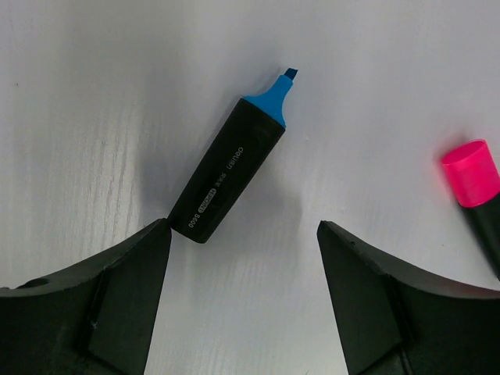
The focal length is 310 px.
Question: What is the Euclidean distance from the gripper fingertips to the blue-tipped marker?
Answer: 0.028 m

